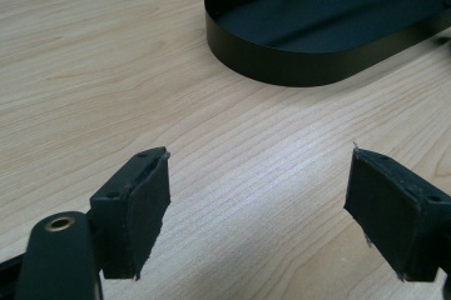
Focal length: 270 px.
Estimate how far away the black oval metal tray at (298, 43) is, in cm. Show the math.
Physical size ≈ 18.7 cm
Edge pixels: (208, 43), (416, 43)
Size in the image = 416 − 208 = 208 px
Depth = focal length × physical size / size in the image = 270 × 18.7 / 208 = 24.3 cm
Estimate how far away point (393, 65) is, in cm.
22.9
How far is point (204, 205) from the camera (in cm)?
15.0
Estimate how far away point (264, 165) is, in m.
0.166
